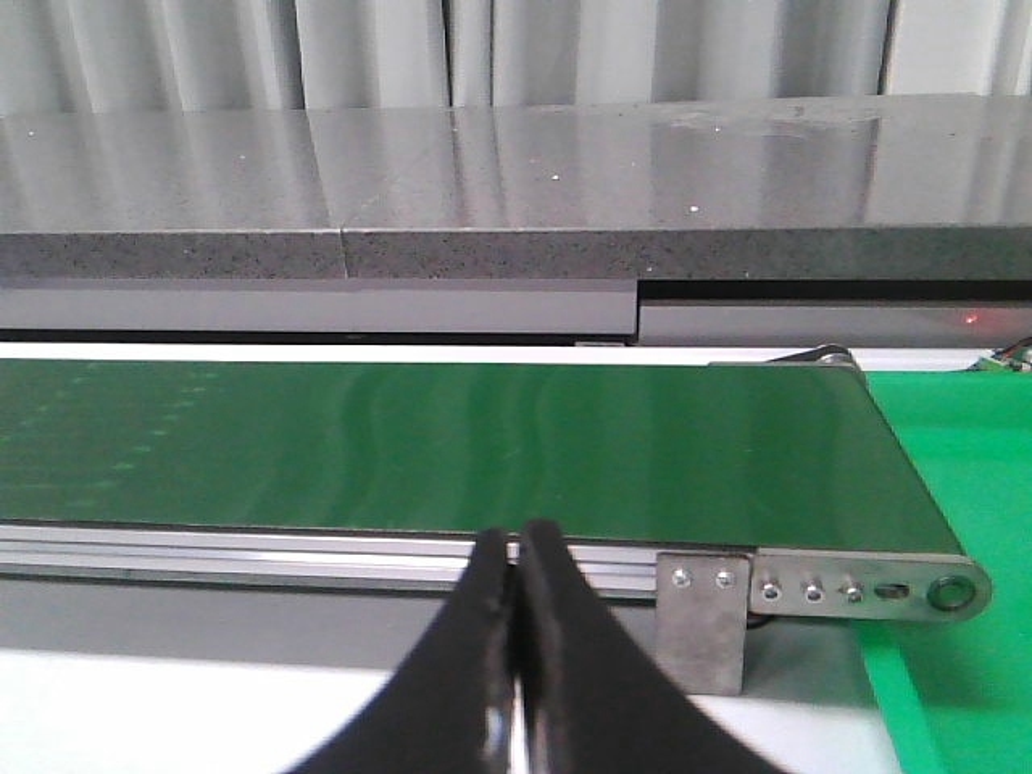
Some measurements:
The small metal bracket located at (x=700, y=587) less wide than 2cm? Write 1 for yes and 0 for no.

0

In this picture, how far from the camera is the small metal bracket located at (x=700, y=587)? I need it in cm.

29.3cm

